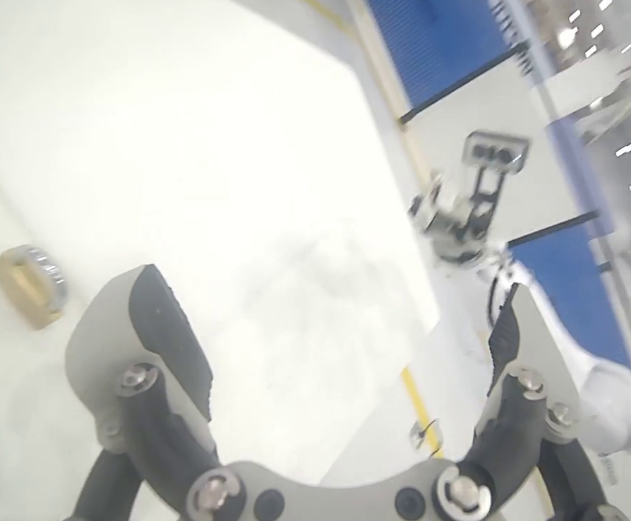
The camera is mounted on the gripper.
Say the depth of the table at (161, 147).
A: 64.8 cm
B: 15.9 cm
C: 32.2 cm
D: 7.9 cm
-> C
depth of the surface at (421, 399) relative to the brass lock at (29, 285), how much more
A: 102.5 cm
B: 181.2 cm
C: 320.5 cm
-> B
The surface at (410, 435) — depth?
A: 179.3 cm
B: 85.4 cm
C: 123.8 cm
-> A
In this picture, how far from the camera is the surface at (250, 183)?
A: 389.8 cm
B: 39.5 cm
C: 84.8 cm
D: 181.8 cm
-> B
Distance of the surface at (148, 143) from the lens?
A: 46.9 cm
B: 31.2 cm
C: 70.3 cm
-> B
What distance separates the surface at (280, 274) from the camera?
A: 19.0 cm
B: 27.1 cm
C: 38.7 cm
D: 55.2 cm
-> C
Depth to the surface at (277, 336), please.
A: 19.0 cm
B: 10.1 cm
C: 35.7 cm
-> C
